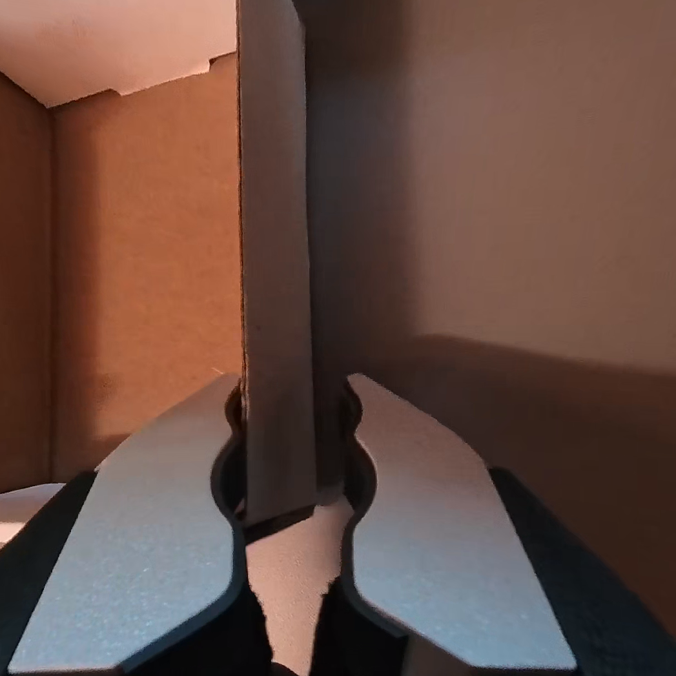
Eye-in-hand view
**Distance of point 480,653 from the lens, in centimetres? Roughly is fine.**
6 centimetres

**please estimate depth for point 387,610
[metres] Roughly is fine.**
0.06 metres

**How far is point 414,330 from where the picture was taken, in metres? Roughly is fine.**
0.16 metres

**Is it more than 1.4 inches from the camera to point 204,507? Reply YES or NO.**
YES

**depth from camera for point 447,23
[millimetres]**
172 millimetres

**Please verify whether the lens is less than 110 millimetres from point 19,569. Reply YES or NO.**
YES

